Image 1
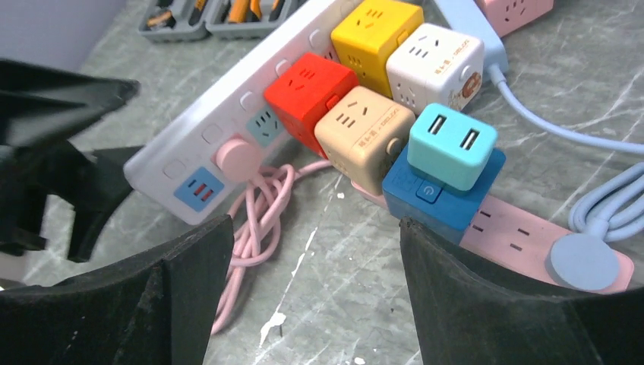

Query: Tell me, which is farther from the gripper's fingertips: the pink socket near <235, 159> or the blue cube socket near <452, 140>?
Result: The pink socket.
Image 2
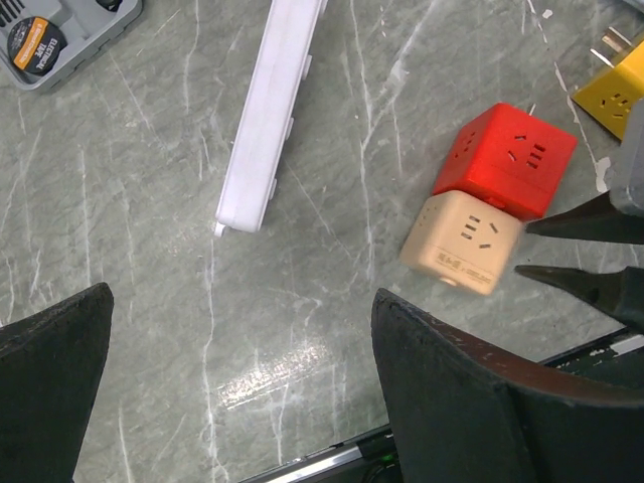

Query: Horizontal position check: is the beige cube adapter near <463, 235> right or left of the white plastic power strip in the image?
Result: Right.
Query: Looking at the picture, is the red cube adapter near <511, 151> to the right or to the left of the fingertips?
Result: Right.
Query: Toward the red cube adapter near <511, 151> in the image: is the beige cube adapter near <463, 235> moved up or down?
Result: Up.
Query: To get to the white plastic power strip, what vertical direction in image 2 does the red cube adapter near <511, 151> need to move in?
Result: Up.
